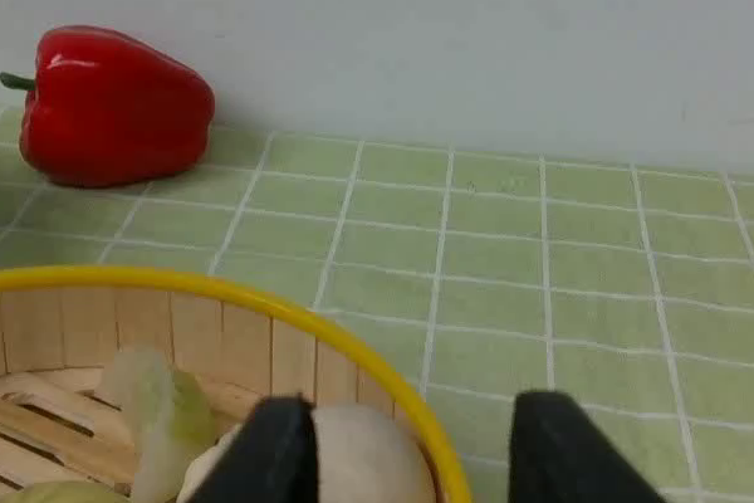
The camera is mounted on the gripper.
What's the red pepper's width (mm)?
88 mm.
The red pepper is how far from the camera (mm)?
524 mm.
